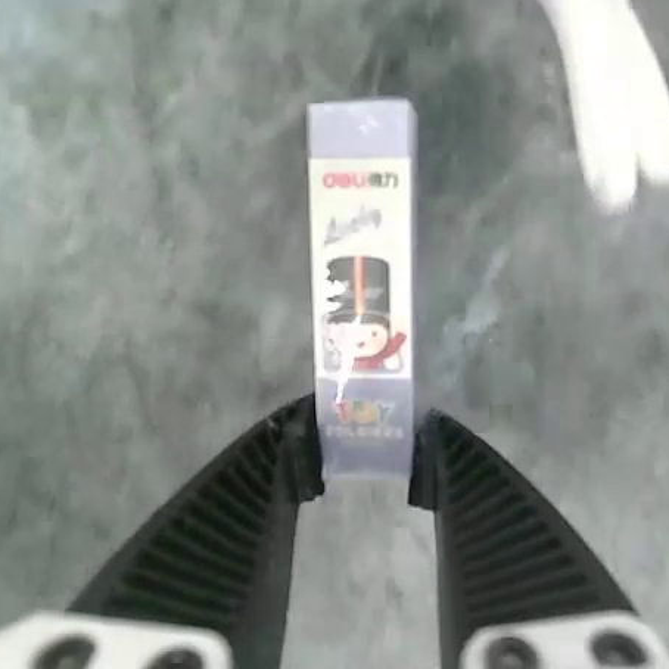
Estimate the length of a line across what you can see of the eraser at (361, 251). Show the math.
Actual size ≈ 6.8 cm
Edge pixels: (361, 100), (361, 476)
Size in the image = 476 − 100 = 376 px
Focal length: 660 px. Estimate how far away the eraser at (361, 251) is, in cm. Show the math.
Depth = focal length × actual size ÷ size in the image = 660 × 6.8 ÷ 376 = 11.9 cm
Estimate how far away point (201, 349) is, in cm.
14.7
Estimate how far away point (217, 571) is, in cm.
8.8
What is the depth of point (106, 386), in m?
0.150
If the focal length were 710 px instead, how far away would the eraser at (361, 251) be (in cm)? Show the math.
Depth = focal length × actual size ÷ size in the image = 710 × 6.8 ÷ 376 = 12.8 cm
